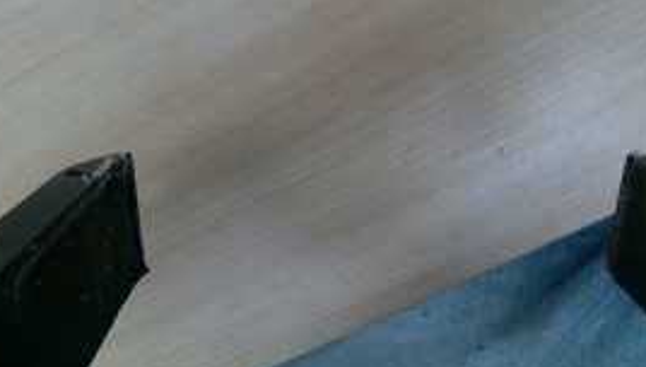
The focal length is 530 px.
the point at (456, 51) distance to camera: 0.115 metres
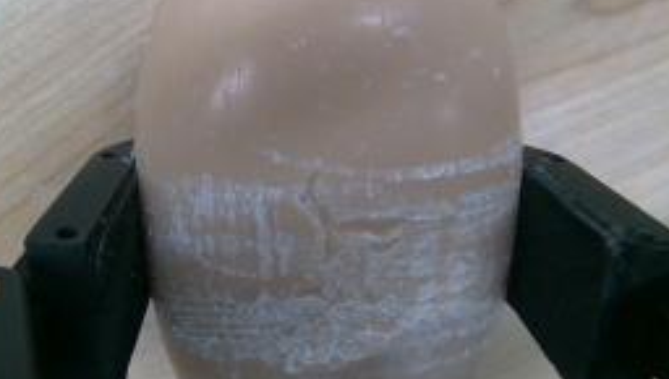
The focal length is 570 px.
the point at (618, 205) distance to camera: 0.075 metres
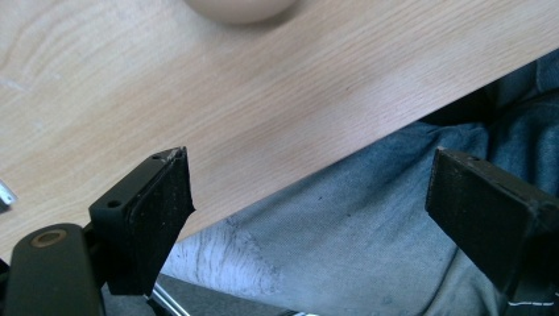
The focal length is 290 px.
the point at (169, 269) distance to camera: 0.223 metres
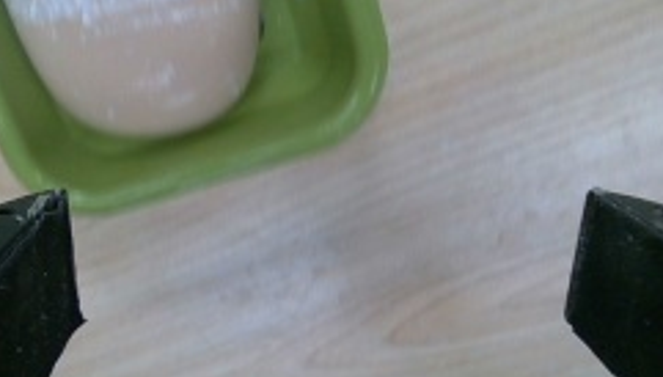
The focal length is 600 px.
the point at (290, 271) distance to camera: 0.193 metres
